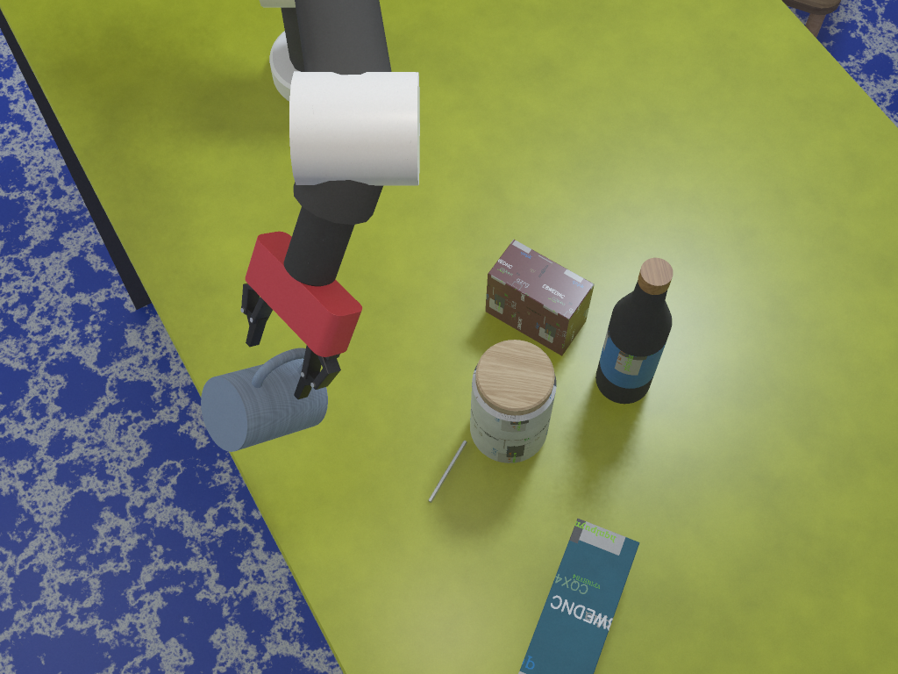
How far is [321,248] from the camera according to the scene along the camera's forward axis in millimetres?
1001

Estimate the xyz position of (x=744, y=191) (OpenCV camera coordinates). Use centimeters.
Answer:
(35.0, -17.2, 140.8)

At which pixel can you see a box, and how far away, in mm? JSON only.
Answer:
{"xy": [538, 297], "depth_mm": 1243}

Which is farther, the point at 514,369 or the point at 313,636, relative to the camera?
the point at 313,636

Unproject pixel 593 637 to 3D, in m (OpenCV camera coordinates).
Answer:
(0.134, 0.278, 1.100)

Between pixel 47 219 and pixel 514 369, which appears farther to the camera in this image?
pixel 47 219

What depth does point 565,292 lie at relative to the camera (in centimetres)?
124.6

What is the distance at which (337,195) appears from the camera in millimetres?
960

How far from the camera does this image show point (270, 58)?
1.456m

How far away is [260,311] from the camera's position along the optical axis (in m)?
1.090

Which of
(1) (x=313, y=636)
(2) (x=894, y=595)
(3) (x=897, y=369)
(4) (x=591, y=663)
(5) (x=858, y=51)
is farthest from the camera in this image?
(5) (x=858, y=51)

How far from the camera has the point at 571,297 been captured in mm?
1244

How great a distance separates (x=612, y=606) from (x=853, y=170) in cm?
64.0

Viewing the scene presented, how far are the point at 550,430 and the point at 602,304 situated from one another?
166mm

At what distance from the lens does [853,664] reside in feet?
3.792

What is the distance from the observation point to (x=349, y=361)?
1.304 m

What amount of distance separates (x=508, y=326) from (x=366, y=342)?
0.159 meters

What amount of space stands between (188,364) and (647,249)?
0.536 metres
